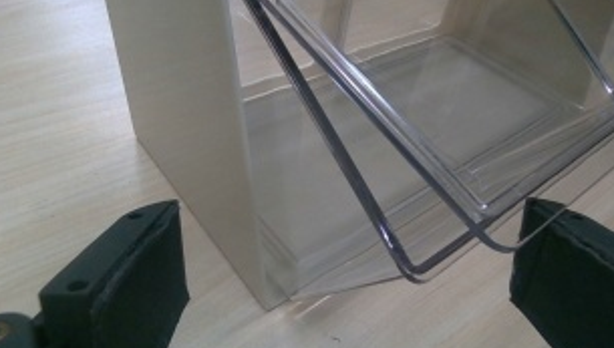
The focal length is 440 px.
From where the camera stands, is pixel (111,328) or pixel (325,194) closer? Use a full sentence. Of pixel (111,328) and pixel (325,194), the one in front from the camera's view is pixel (111,328).
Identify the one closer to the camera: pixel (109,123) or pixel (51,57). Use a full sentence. Of pixel (109,123) and pixel (51,57), the one in front from the camera's view is pixel (109,123).
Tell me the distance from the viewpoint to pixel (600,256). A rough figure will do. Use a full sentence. Along the camera's viewing axis, pixel (600,256) is 3 inches out.
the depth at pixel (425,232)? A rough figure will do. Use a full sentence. The depth of pixel (425,232) is 8 inches.
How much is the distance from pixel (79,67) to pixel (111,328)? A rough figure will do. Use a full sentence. Taking depth into account, pixel (79,67) and pixel (111,328) are 10 inches apart.
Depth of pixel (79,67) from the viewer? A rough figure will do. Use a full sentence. Seen from the camera, pixel (79,67) lies at a depth of 11 inches.
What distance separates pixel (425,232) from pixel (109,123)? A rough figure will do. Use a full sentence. distance from pixel (425,232) to pixel (109,123) is roughly 7 inches
